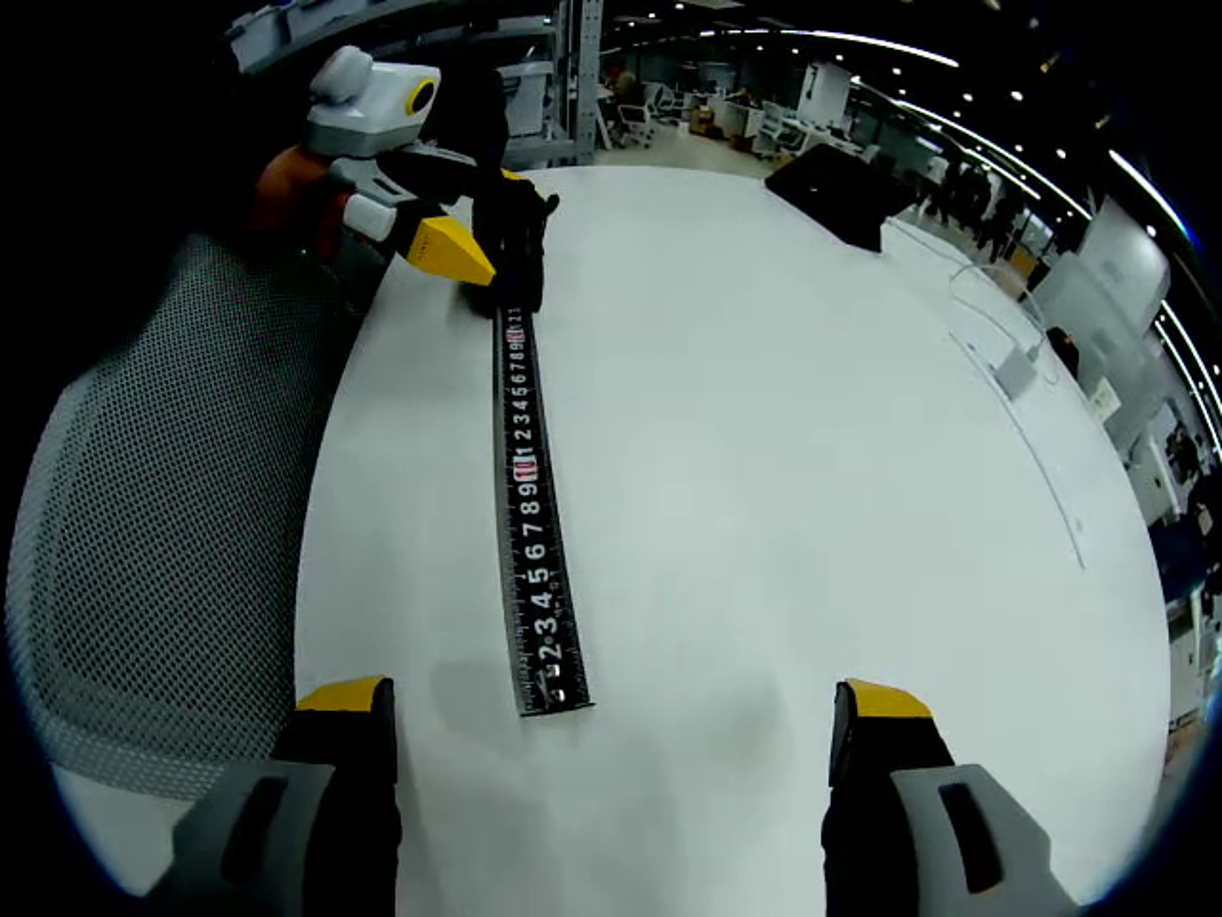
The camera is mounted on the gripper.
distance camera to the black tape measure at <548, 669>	12.7 cm
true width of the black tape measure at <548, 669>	2.3 cm
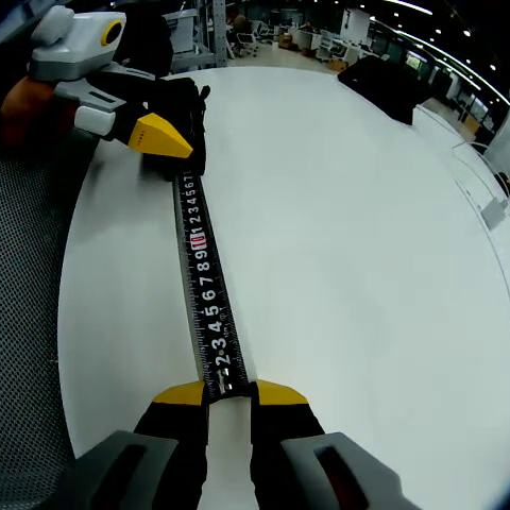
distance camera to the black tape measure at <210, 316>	12.3 cm
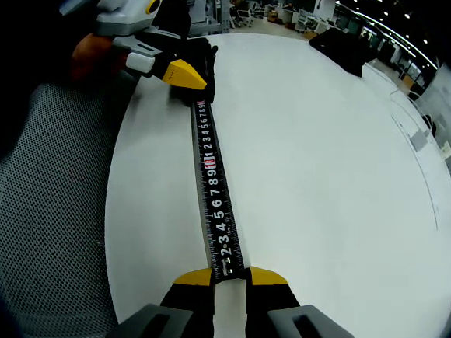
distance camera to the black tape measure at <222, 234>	11.7 cm
